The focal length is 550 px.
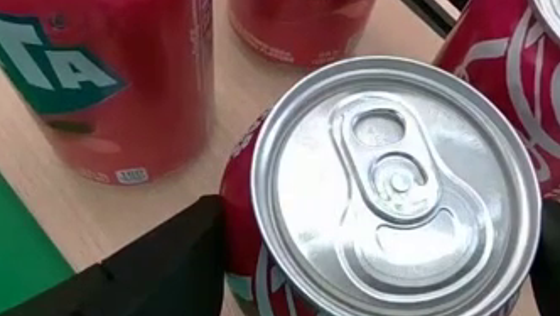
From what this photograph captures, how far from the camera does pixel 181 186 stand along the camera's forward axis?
0.731 feet

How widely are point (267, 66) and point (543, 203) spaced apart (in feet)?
0.56

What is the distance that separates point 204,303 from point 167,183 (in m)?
0.14

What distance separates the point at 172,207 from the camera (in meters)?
0.22

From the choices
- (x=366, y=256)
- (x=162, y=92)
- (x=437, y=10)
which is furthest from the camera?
(x=437, y=10)

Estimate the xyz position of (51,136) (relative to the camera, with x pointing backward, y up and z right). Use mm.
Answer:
(-192, 8, -77)

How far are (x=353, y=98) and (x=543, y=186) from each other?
75 millimetres

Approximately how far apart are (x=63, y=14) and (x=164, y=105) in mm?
51

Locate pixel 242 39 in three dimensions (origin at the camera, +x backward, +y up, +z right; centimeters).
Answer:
(-25.0, 5.4, -1.7)

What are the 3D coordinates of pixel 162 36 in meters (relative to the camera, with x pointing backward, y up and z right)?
(-0.149, 0.033, -0.032)

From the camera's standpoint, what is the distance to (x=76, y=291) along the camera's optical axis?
0.228ft

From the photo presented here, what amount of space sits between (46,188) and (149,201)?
1.53 inches

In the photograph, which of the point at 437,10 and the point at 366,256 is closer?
the point at 366,256

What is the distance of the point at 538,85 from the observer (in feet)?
0.42

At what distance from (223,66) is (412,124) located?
0.15 meters

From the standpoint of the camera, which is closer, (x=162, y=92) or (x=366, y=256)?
(x=366, y=256)

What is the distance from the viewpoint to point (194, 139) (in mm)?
212

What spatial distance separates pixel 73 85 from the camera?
15.5 centimetres

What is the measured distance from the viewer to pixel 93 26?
13.7cm

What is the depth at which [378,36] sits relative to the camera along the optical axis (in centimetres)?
26.3

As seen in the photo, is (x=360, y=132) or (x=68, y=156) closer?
(x=360, y=132)

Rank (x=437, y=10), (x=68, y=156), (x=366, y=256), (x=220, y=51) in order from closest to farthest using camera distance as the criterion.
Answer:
(x=366, y=256), (x=68, y=156), (x=220, y=51), (x=437, y=10)

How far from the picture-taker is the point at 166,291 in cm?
7.6
